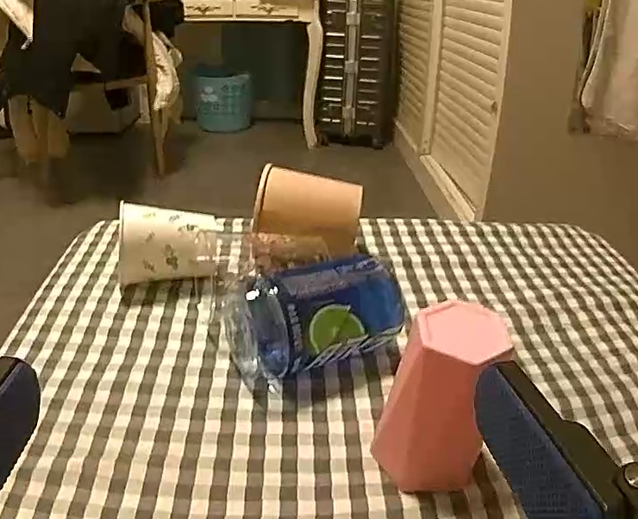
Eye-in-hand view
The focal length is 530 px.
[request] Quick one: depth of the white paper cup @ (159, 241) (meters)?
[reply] It's about 0.412 meters away.
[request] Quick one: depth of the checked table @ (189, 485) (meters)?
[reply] It's about 0.271 meters away.
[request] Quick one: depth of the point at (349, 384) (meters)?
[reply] It's about 0.353 meters away.
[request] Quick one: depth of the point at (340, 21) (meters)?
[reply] It's about 2.117 meters away.
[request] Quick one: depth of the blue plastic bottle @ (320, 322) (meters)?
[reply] It's about 0.332 meters away.
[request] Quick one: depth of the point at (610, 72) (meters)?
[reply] It's about 1.141 meters away.
